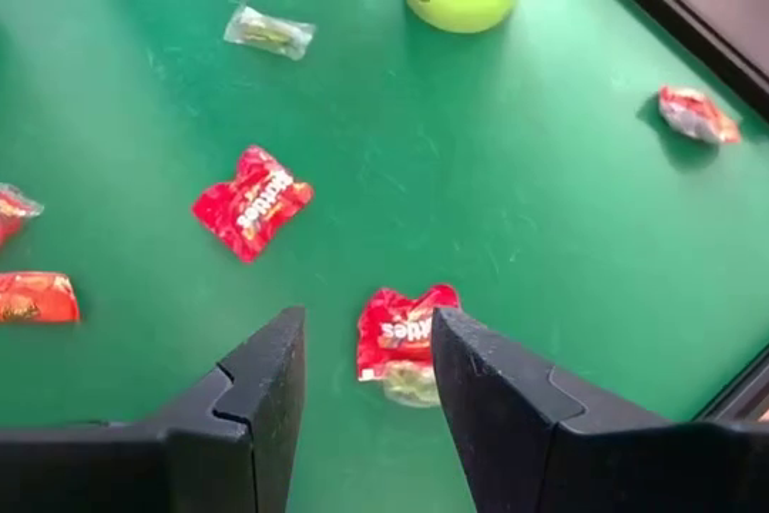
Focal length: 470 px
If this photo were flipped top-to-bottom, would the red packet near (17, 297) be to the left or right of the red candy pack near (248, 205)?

left

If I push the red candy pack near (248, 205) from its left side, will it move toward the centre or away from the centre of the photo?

toward the centre

